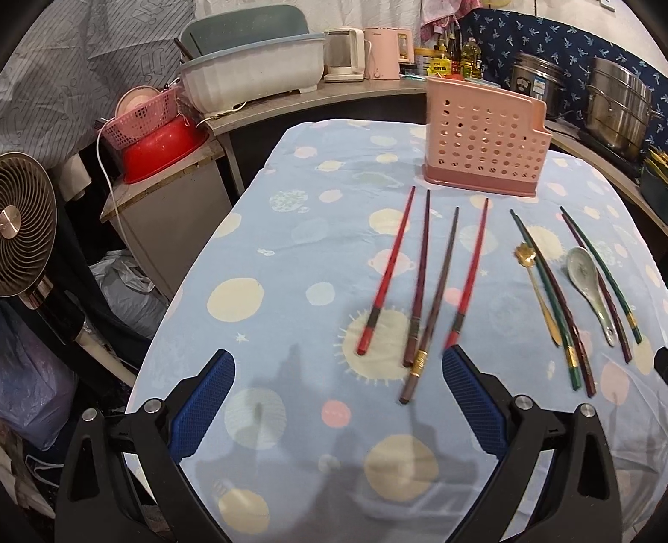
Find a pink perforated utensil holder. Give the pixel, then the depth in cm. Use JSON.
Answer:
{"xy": [486, 154], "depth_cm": 28.2}

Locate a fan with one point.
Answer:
(20, 235)

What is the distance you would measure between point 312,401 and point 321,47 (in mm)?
819

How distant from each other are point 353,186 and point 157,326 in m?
0.73

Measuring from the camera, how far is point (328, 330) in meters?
0.20

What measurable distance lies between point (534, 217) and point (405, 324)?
0.26 m

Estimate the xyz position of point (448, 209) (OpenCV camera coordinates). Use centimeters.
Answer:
(14.1, -7.6, 29.6)

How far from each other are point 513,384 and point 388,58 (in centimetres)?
105.8

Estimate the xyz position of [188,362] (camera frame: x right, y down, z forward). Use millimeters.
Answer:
(-123, 76, 188)

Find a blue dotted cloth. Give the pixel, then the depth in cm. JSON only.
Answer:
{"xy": [294, 269], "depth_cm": 25.2}

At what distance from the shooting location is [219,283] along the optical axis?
0.25m

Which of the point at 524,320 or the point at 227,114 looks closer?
the point at 524,320

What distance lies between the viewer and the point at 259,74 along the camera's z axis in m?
0.52

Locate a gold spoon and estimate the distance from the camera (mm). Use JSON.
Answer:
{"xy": [535, 286], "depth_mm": 208}

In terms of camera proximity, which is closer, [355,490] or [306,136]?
[355,490]

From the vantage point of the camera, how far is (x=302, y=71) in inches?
22.40

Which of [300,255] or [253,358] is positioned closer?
[253,358]

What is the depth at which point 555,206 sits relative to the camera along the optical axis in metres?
0.29

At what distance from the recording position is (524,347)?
169mm

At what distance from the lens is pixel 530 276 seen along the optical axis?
0.22 m

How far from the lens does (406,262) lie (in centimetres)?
24.5

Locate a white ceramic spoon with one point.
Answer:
[588,282]
